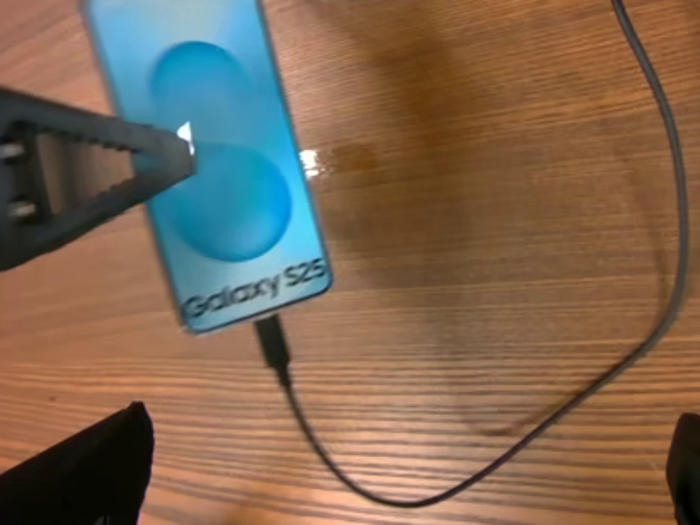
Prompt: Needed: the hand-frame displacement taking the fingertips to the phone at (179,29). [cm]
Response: 9.3 cm left / 5.5 cm up / 16.1 cm forward

